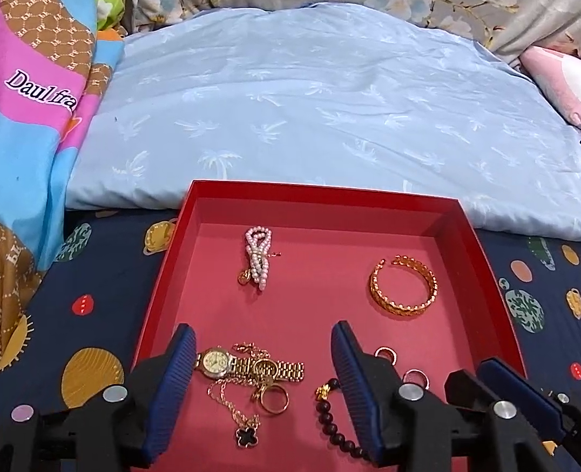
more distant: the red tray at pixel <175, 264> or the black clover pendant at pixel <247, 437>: red tray
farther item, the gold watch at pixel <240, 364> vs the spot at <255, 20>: spot at <255, 20>
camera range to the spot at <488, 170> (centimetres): 35.4
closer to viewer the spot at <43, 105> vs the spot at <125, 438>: spot at <125, 438>
